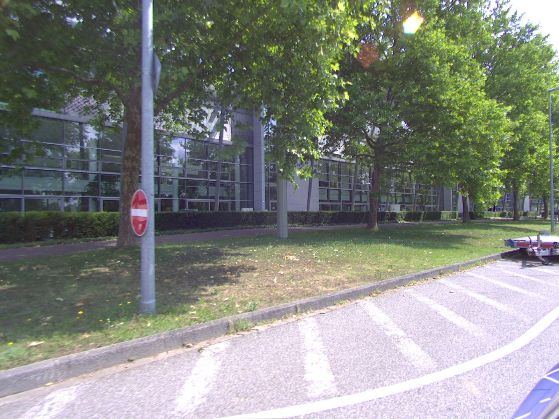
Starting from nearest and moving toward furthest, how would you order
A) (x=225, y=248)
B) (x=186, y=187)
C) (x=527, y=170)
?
1. (x=225, y=248)
2. (x=527, y=170)
3. (x=186, y=187)

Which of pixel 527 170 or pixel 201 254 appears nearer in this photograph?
pixel 201 254

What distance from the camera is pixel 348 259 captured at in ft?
30.8

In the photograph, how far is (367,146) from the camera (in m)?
22.0

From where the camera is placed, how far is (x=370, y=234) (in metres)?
17.5

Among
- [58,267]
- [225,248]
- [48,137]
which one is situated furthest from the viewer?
[48,137]

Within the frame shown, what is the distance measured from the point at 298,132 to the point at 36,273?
6.70 m

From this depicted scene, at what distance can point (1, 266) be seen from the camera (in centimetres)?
873

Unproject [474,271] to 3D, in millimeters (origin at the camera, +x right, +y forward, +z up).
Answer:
(4831, 8664, -1471)

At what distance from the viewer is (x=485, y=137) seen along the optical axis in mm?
13435

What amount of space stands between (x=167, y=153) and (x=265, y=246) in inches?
1245

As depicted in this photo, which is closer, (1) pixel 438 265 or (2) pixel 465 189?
(1) pixel 438 265

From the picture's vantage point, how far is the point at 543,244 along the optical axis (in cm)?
1028

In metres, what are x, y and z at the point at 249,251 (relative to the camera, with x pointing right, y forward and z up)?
(-0.94, 10.99, -1.28)

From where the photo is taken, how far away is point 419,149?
1436 cm

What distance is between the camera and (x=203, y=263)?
890cm

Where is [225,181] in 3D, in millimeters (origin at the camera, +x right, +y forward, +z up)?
(-5757, 37175, 2890)

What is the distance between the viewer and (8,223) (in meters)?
15.4

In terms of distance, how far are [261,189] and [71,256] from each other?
94.9 feet

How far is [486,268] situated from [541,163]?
66.0 feet

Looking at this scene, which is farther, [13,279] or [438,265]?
[438,265]

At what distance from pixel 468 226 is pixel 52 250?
25.2 m

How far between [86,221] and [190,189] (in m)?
19.1
